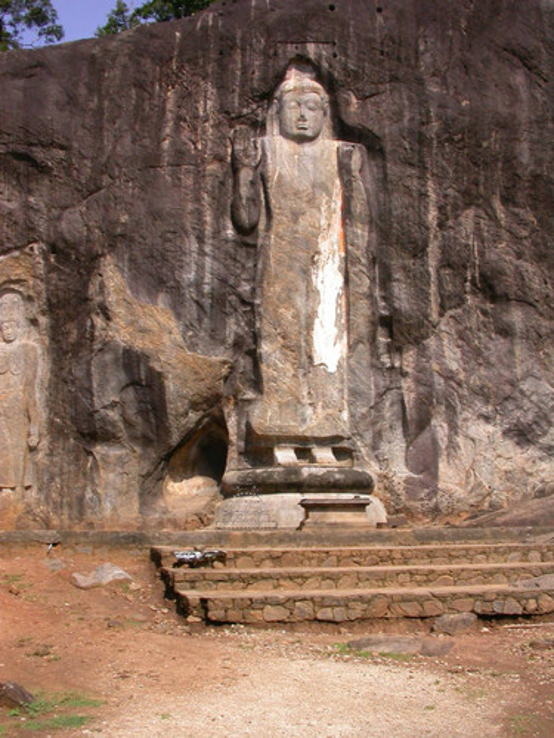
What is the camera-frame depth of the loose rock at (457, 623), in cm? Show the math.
Edges: (432, 626), (477, 622)
Physical size across the line of sight ≈ 34.3 cm
Apparent size = √((477 − 432)² + (626 − 622)²) = 45 px
Focal length ≈ 1000 px
Distance from the camera = focal length × physical size ÷ apparent size = 1000 × 34.3 ÷ 45 = 762.2 cm
